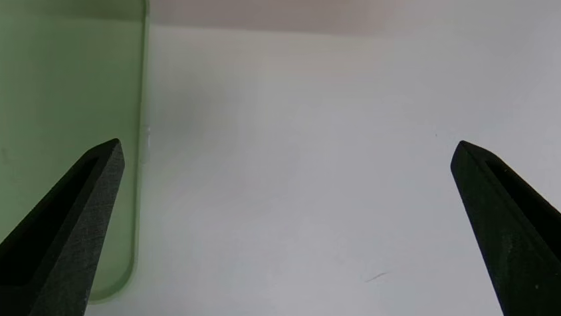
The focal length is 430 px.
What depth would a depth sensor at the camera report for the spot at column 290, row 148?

36.5 centimetres

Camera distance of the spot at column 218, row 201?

34.9 centimetres

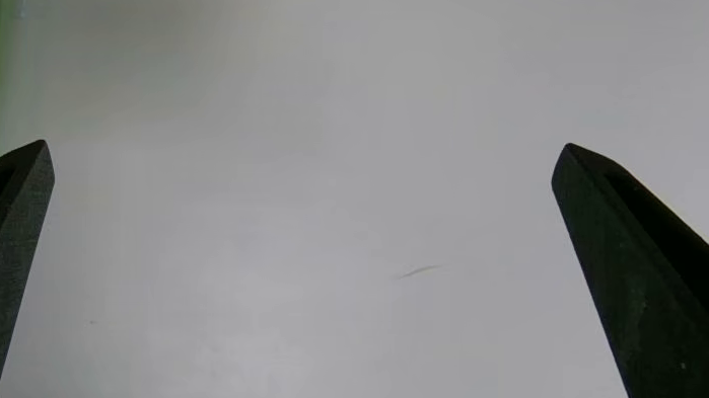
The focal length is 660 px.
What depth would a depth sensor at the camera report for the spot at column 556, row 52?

34.1 centimetres

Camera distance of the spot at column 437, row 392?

34.1 centimetres

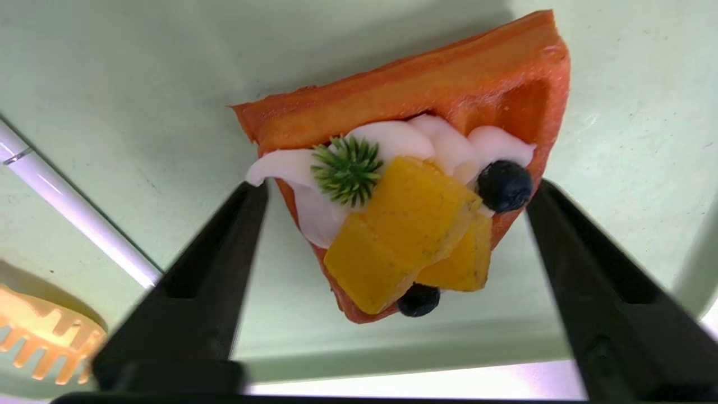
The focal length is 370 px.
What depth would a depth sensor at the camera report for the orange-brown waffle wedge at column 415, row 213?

7.9 centimetres

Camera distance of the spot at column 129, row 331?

6.5 centimetres

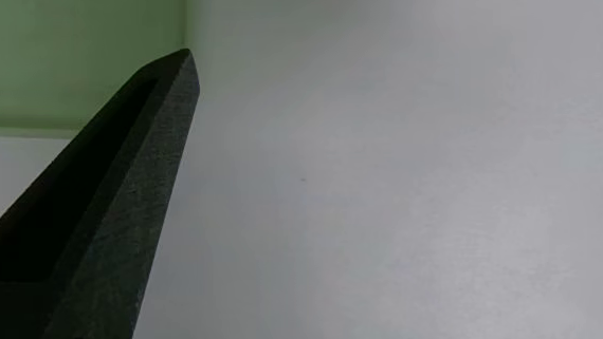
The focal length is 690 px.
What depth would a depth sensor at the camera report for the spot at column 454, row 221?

30.9 centimetres

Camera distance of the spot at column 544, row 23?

29.5 centimetres

